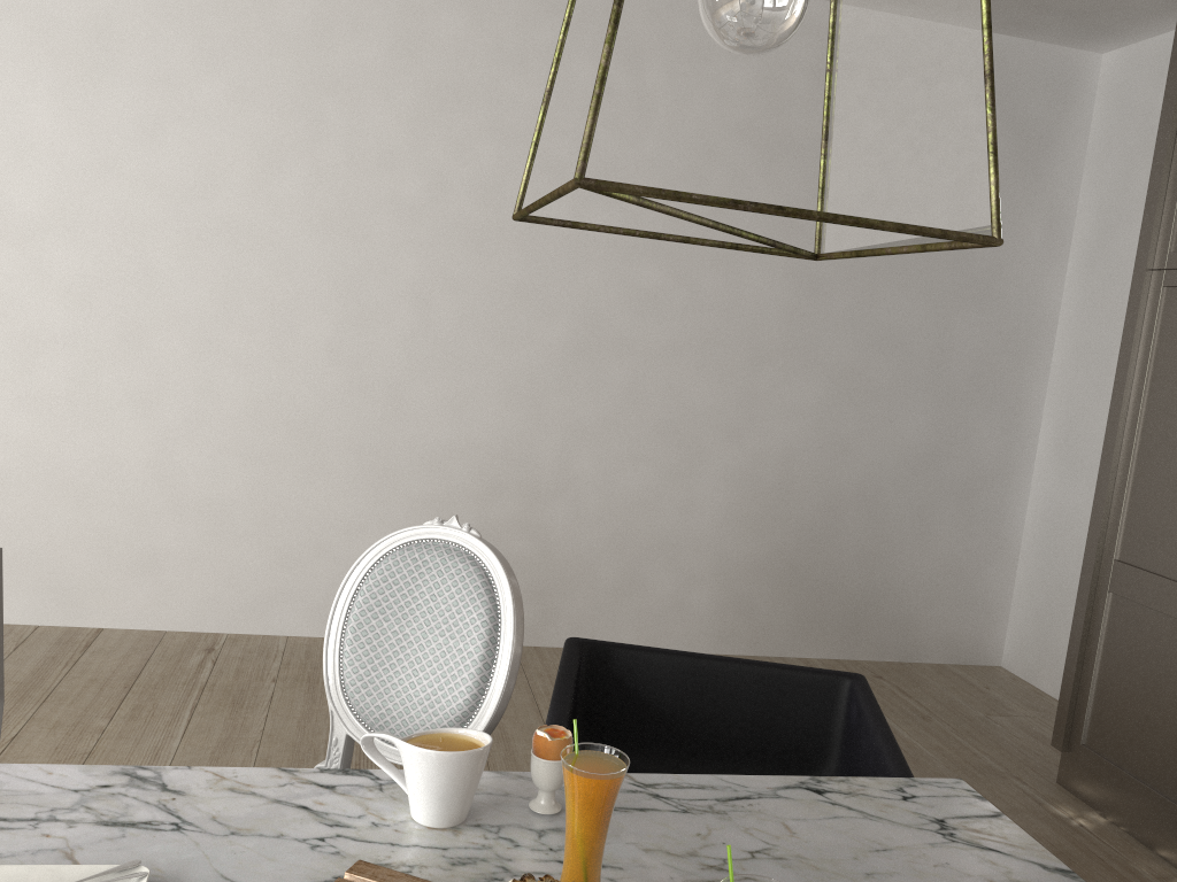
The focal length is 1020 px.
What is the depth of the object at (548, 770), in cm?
124.9
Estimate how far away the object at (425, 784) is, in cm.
120.8
